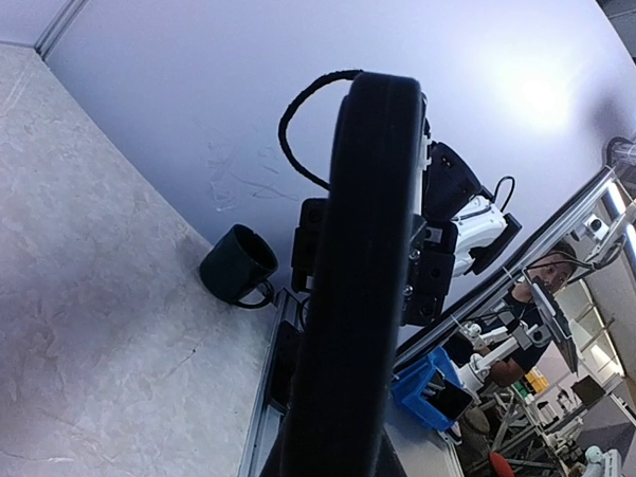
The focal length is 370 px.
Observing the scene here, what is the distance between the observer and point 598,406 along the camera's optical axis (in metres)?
2.418

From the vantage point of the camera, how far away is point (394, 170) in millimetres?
47

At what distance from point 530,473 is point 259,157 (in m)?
3.425

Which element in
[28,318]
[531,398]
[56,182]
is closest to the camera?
[28,318]

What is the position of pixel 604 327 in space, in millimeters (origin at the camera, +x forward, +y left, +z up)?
(3520, -3479, -1087)

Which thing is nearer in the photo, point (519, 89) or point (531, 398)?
point (519, 89)

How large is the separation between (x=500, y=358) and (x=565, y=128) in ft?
2.929

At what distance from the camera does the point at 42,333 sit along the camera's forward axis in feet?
0.821

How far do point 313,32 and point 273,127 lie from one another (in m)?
0.186

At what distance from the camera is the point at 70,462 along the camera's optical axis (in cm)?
19.2

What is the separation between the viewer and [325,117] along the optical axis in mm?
630

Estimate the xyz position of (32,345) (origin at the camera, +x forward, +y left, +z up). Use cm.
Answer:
(23.3, 23.2, -8.7)

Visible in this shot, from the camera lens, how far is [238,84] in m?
0.614

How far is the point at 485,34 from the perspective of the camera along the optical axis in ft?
1.875

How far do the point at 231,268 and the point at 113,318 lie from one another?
196 millimetres

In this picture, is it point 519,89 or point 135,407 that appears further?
point 519,89

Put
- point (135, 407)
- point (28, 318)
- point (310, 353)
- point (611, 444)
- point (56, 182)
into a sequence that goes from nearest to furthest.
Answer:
point (310, 353) → point (28, 318) → point (135, 407) → point (56, 182) → point (611, 444)

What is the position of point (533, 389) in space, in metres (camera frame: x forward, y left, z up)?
(3.147, -2.186, -1.542)

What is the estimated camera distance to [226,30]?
1.916ft

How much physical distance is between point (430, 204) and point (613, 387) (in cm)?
371.1

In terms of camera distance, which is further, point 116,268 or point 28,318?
point 116,268

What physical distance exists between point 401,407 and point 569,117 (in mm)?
696

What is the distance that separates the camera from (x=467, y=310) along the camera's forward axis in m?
0.709
